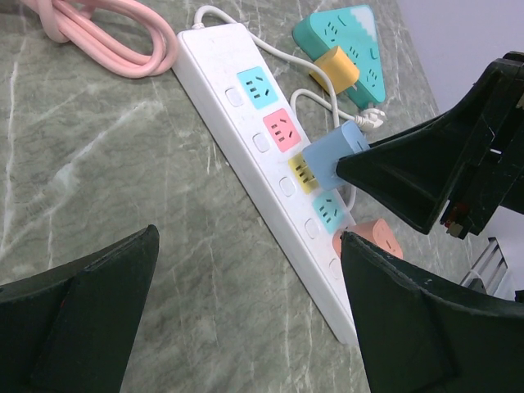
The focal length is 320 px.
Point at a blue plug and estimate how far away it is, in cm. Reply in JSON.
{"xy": [346, 141], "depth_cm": 23.4}
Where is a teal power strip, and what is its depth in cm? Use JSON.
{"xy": [348, 28], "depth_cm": 39.7}
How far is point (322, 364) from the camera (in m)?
0.280
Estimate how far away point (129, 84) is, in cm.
23.2
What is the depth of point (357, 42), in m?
0.404
